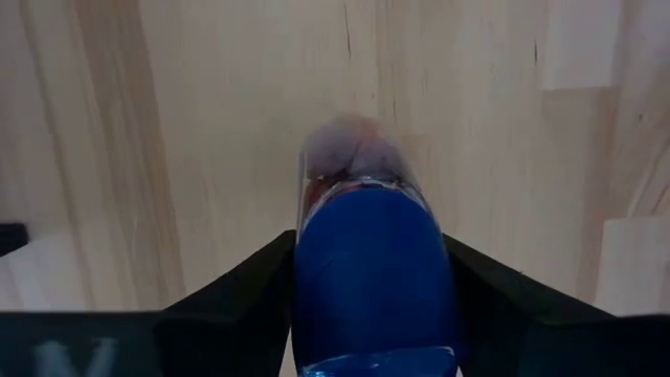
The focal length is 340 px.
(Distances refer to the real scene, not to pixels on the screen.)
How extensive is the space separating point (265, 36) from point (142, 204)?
0.10 metres

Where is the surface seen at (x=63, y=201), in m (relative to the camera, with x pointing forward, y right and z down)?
(0.168, -0.137, 0.005)

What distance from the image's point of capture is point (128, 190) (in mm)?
171

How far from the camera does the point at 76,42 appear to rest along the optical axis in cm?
15.4

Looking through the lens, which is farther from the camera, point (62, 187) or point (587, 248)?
point (587, 248)

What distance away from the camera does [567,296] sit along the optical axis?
0.217ft

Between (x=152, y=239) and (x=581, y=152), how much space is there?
0.802ft

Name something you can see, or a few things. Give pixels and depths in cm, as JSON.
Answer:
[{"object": "round bottle", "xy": [372, 273], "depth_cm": 7.6}]

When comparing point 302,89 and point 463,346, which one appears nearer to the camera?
point 463,346

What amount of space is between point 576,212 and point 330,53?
17.2cm

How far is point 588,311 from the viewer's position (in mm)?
61

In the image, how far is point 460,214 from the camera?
19.4 cm

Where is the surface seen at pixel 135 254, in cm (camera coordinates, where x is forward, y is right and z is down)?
(17.8, -10.7, 3.3)

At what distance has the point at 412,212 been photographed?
82 millimetres

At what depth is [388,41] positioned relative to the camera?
17.0cm

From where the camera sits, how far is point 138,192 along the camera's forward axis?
17.1cm

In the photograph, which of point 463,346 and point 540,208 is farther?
point 540,208
